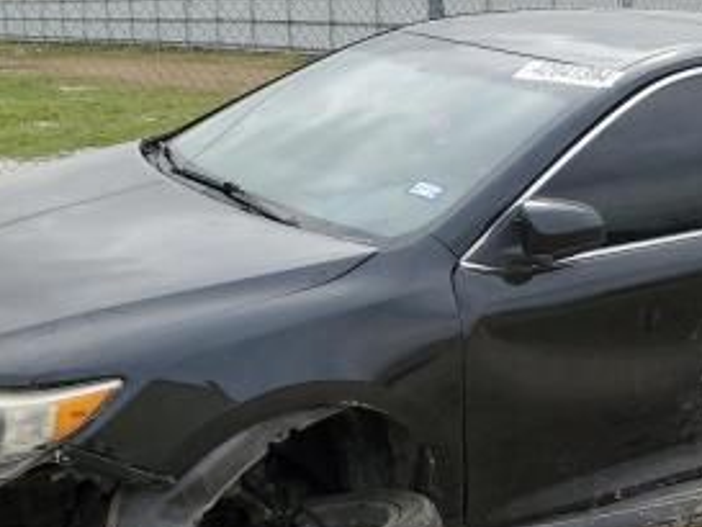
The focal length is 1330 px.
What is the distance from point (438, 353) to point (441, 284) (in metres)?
0.19

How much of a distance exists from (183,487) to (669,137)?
1866 millimetres

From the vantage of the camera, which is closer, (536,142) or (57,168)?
(536,142)

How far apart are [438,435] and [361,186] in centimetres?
83

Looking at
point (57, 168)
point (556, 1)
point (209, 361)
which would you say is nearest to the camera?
point (209, 361)

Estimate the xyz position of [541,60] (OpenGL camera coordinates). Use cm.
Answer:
(62, 66, -427)

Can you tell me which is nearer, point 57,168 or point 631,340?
point 631,340

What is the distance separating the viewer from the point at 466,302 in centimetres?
357

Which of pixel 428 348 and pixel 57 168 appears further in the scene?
pixel 57 168

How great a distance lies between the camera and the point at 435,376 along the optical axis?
3.51 metres

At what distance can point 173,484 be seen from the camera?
321cm

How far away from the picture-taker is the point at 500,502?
3.73m

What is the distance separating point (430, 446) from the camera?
3562 millimetres

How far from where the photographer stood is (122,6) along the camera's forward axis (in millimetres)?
20331

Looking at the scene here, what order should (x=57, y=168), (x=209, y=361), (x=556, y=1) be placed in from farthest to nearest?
1. (x=556, y=1)
2. (x=57, y=168)
3. (x=209, y=361)

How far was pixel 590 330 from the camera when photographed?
12.4 ft

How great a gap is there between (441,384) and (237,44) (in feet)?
57.4

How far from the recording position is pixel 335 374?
132 inches

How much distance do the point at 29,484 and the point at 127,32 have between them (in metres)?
18.3

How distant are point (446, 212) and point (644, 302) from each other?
2.21 feet

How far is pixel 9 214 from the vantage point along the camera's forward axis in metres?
4.04

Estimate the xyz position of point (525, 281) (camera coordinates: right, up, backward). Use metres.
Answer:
(0.49, -0.05, -3.67)

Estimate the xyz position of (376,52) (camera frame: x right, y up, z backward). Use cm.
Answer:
(10, 76, -482)
